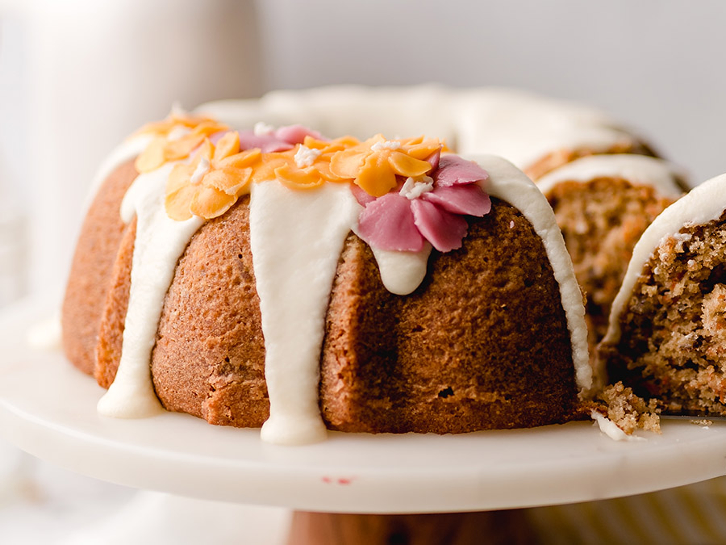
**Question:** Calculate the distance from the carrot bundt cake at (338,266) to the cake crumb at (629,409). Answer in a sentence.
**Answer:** I get 104 millimeters.

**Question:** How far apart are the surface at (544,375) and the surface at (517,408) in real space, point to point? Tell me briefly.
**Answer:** Close to 14 millimeters.

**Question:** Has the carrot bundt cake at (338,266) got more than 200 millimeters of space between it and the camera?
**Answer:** yes

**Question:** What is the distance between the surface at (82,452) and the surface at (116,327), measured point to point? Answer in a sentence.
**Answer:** I get 64 millimeters.

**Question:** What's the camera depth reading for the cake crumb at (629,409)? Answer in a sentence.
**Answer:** That's 435 millimeters.

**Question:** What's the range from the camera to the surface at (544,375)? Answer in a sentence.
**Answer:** The camera is 433 millimeters from the surface at (544,375).

